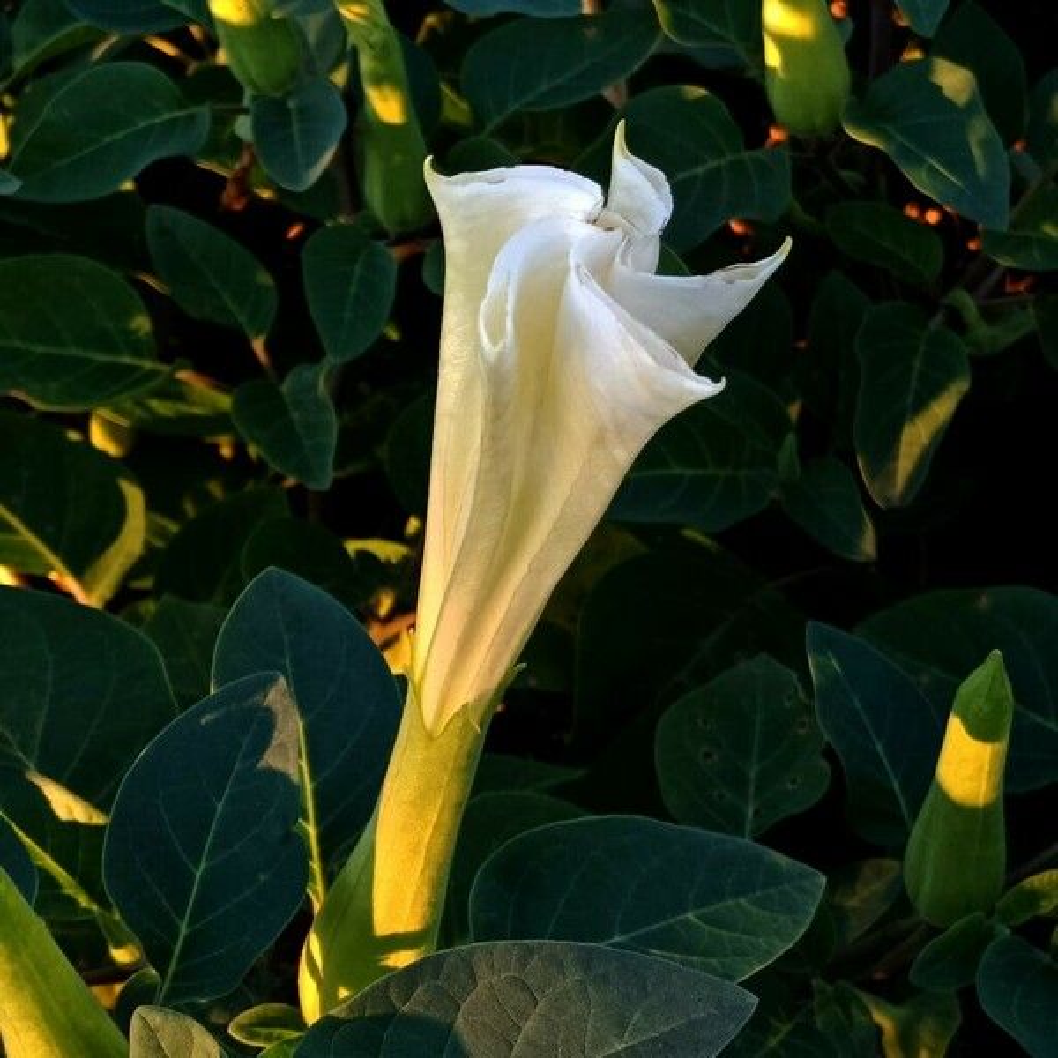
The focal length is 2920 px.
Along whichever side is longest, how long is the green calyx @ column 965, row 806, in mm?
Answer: Roughly 61 millimetres
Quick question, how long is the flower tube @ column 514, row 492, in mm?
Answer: Roughly 162 millimetres
